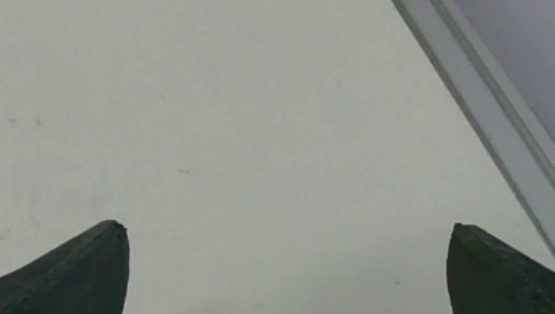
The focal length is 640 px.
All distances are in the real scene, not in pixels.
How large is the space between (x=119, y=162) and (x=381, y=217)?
160 millimetres

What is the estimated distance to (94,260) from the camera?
0.409 ft

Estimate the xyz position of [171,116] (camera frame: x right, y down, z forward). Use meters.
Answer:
(-0.067, -0.026, 0.411)

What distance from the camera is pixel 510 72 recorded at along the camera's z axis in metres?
0.48

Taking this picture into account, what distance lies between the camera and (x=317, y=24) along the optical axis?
45.5 cm

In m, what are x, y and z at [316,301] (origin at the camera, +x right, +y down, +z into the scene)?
(0.021, 0.076, 0.336)

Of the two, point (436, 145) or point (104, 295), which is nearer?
point (104, 295)

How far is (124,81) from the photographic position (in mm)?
428

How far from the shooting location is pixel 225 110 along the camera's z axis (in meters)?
0.41

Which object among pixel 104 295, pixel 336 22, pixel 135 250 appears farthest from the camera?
pixel 336 22

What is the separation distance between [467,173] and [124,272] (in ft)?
0.90

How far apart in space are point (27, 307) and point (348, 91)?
0.34 metres

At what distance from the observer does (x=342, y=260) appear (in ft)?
1.15

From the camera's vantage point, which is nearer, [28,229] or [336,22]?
[28,229]

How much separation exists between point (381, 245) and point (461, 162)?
77mm

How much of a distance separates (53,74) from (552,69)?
1.112ft

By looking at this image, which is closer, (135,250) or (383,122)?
(135,250)

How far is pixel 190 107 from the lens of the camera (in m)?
0.41

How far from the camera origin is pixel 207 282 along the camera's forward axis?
34.4 centimetres

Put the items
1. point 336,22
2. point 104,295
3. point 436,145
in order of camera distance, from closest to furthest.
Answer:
point 104,295 < point 436,145 < point 336,22

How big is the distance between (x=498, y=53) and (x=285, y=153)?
207 mm

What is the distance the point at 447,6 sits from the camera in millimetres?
486

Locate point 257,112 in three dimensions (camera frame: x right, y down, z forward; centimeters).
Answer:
(-1.2, -2.9, 41.0)
